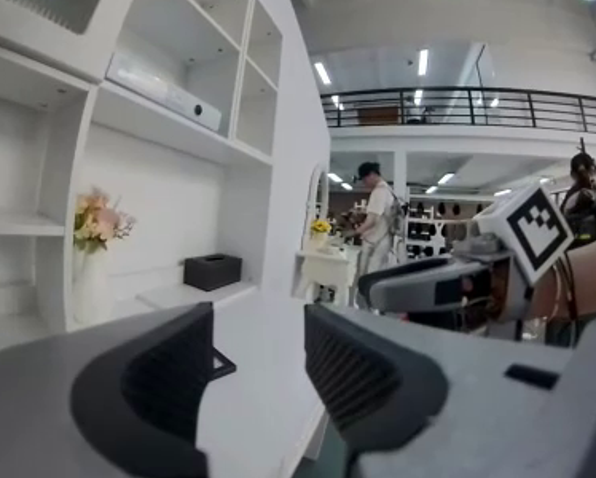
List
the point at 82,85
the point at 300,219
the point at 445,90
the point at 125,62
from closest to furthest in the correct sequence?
1. the point at 82,85
2. the point at 125,62
3. the point at 300,219
4. the point at 445,90

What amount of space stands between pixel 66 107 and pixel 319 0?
581.7 centimetres

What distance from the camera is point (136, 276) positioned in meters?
0.661

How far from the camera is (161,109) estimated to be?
1.315ft

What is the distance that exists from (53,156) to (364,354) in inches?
22.50

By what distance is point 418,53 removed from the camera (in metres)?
4.363

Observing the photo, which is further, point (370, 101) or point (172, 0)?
point (370, 101)

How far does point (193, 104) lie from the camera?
0.471 meters

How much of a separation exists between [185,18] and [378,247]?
2366 millimetres

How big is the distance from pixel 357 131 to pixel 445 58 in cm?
340.2

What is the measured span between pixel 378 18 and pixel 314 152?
4.256 metres

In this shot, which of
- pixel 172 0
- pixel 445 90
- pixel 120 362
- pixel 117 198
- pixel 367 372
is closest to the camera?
pixel 120 362

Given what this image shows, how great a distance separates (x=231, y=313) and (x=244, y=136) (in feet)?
2.278

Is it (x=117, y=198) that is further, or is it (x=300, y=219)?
(x=300, y=219)

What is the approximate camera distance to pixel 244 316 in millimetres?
727

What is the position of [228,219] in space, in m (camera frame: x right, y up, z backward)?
(-0.295, 0.080, -0.998)

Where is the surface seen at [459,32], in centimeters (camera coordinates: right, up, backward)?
(358.5, 402.2, -340.7)

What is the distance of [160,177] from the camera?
0.692 m

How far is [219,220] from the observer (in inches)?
39.91

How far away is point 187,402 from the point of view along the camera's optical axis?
0.092 metres

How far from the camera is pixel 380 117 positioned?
4.408 meters

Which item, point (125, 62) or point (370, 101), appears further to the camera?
point (370, 101)

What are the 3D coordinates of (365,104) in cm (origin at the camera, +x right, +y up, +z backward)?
(149.1, 274.3, -445.3)
